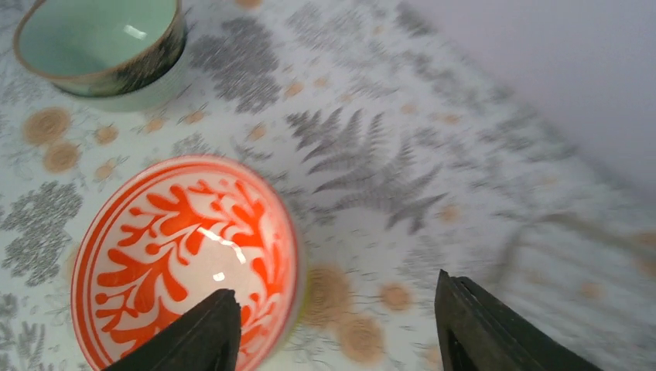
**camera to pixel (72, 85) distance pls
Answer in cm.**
I'd estimate 22.5 cm.

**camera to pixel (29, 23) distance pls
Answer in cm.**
I'd estimate 25.0 cm.

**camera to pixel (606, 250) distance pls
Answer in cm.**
I'd estimate 25.9 cm.

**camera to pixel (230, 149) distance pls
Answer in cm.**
I'd estimate 29.2 cm.

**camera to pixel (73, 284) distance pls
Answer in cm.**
I'd estimate 16.2 cm.

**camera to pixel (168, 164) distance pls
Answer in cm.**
I'd estimate 17.6 cm.

